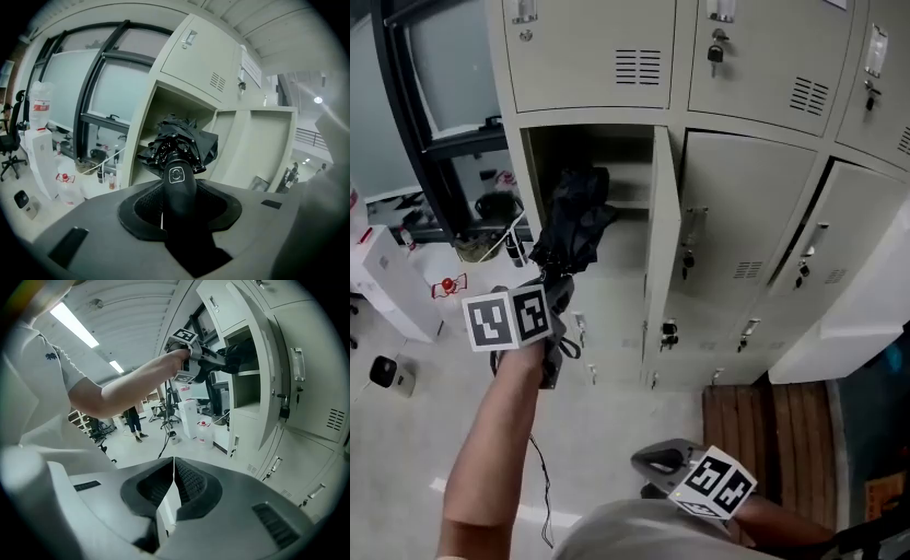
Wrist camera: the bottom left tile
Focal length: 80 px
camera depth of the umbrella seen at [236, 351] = 0.19 metres
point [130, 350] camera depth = 2.12 metres
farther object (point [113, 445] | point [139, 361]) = point [139, 361]
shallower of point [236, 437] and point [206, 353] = point [206, 353]
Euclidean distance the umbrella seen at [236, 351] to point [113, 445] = 3.40 metres
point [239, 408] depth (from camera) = 0.42 metres
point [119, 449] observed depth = 2.06 metres
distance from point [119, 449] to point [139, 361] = 3.77 metres
